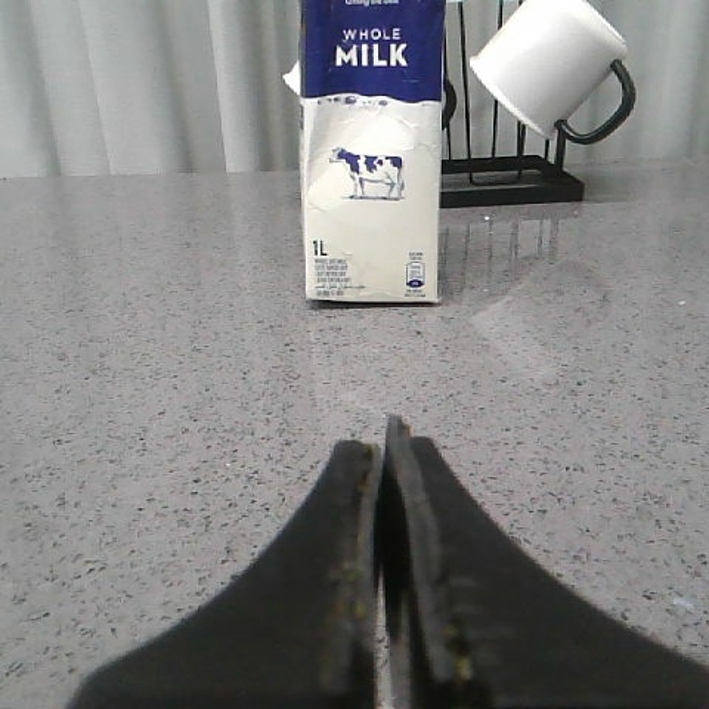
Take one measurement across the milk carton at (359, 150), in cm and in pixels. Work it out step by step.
Real size ~ 7.1 cm
Opposite edges: (301, 149), (438, 152)
Apparent size = sqrt((438 - 301)**2 + (152 - 149)**2) = 137 px
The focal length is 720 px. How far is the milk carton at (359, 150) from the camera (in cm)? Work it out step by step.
Depth = focal length * real size / apparent size = 720 * 7.1 / 137 = 37.3 cm
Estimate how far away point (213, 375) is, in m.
0.339
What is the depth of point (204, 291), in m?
0.440
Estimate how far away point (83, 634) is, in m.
0.201
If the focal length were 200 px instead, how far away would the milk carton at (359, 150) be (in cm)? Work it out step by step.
Depth = focal length * real size / apparent size = 200 * 7.1 / 137 = 10.4 cm
